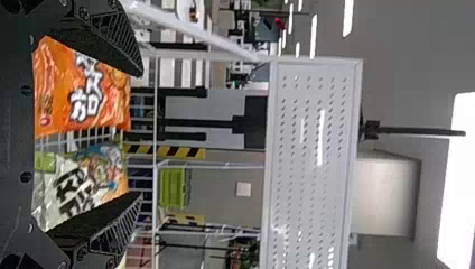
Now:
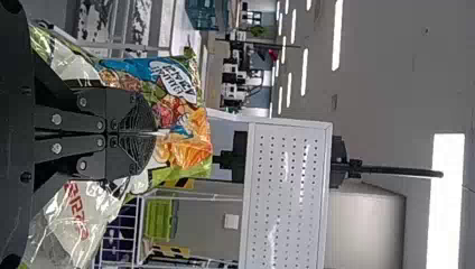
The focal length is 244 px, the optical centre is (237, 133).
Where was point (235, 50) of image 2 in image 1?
[240, 21]
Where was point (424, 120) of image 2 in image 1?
[444, 81]
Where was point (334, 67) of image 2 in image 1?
[345, 33]
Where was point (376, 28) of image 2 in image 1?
out of view
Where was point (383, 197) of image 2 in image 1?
[397, 162]
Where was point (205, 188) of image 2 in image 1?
[217, 158]
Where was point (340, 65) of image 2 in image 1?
[352, 30]
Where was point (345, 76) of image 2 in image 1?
[358, 41]
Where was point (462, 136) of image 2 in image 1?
out of view
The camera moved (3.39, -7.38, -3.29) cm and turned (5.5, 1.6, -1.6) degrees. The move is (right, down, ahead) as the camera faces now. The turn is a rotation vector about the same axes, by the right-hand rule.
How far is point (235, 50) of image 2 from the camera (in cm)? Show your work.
Same point in image 1: (240, 21)
Lens distortion: small
With the camera's turn undone = (240, 21) rotated by (-5.5, -1.6, 1.6) degrees = (236, 48)
Shift in y = 48 - 50 = -2 px, too small to triangulate
Depth ≈ 858.1 cm
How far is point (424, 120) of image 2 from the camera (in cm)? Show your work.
Same point in image 1: (444, 81)
Lens distortion: small
With the camera's turn undone = (444, 81) rotated by (-5.5, -1.6, 1.6) degrees = (431, 111)
Shift in y = 111 - 120 = -9 px, too small to triangulate
Depth ≈ 208.5 cm
